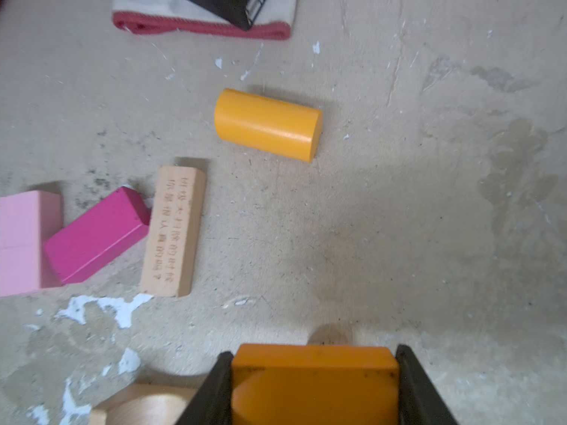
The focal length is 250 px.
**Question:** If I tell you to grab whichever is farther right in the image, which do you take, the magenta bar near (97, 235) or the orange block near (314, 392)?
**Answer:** the orange block

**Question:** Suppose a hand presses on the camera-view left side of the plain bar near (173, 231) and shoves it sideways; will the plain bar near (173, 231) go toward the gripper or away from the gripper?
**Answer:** toward the gripper

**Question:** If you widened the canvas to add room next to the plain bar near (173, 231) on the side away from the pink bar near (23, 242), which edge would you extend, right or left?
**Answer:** right

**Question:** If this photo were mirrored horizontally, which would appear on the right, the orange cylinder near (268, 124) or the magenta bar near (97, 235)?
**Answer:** the magenta bar

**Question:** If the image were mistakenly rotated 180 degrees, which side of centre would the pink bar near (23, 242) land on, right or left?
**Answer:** right

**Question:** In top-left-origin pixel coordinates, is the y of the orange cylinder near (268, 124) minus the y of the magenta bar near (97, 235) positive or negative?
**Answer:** negative

